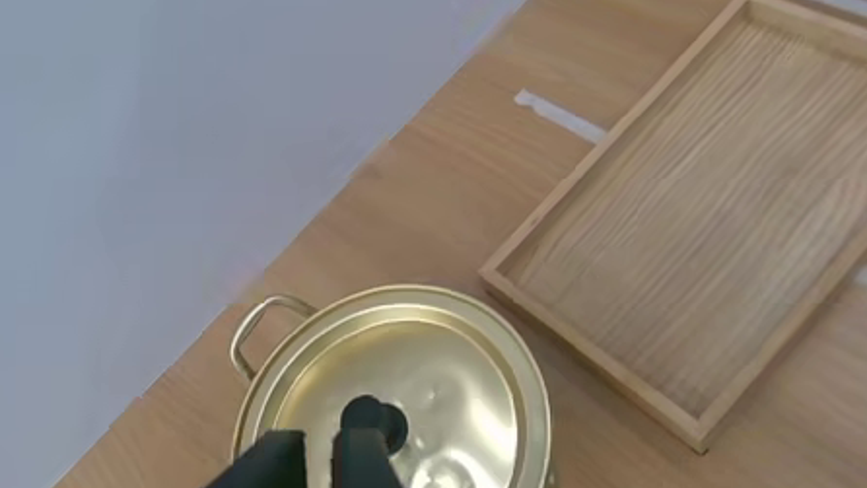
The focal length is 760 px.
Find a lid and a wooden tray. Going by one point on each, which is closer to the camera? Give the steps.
Lid: at (438, 399), depth ≈ 37.3 cm
Wooden tray: at (749, 195), depth ≈ 43.6 cm
Depths: 37.3 < 43.6
Answer: lid
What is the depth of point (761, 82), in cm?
46.7
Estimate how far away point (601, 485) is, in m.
0.397
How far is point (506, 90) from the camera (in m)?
0.548
